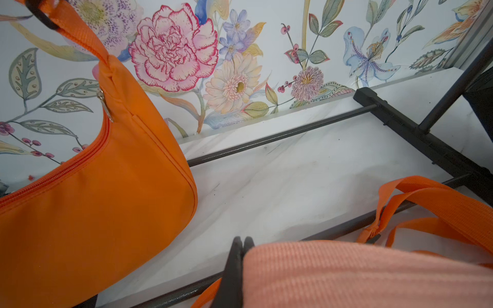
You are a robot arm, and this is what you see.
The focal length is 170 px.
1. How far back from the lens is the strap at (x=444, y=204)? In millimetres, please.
About 205 mm from the camera.
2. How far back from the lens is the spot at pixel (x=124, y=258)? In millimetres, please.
About 207 mm from the camera.
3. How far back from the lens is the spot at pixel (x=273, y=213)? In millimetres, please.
About 266 mm from the camera.
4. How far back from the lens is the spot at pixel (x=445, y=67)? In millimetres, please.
About 522 mm from the camera.
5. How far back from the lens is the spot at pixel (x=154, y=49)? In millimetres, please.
About 293 mm from the camera.
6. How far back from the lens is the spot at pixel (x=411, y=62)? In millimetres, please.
About 491 mm from the camera.
